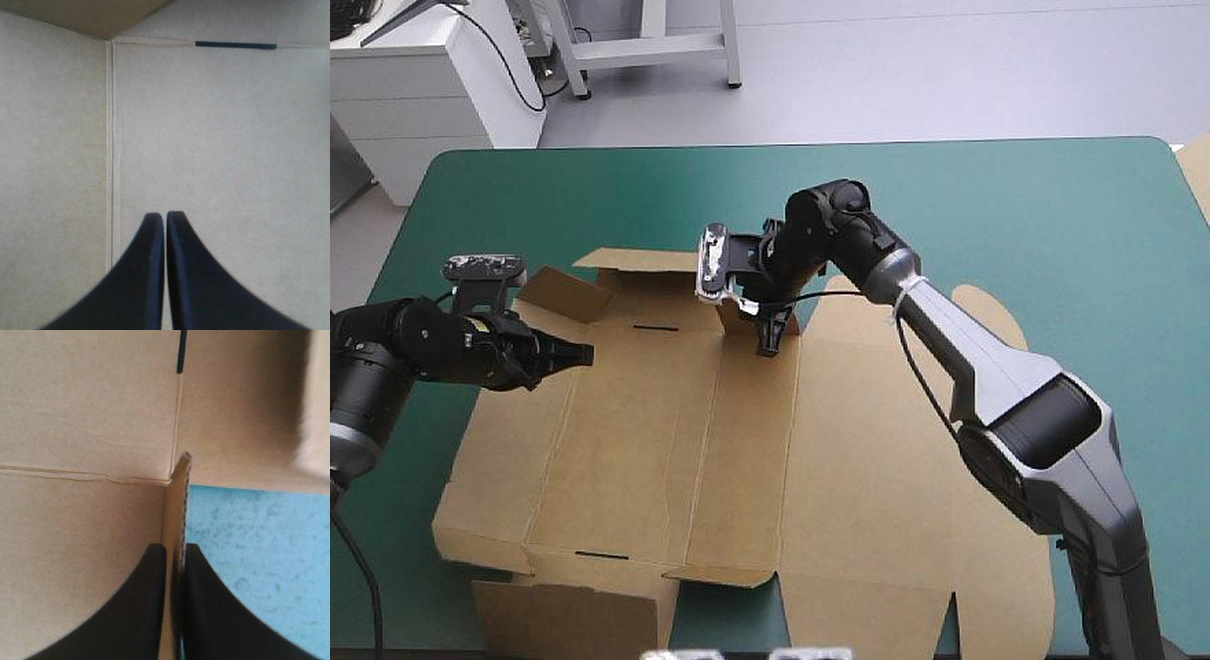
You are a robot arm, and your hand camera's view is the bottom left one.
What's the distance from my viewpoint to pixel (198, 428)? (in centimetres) Somewhere near 20 centimetres.
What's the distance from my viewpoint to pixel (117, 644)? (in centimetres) Somewhere near 6 centimetres.
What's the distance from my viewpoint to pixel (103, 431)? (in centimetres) Somewhere near 19 centimetres.
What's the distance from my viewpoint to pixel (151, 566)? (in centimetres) Somewhere near 10 centimetres.
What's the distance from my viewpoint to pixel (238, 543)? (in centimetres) Somewhere near 21 centimetres.
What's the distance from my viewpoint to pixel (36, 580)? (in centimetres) Somewhere near 19 centimetres.
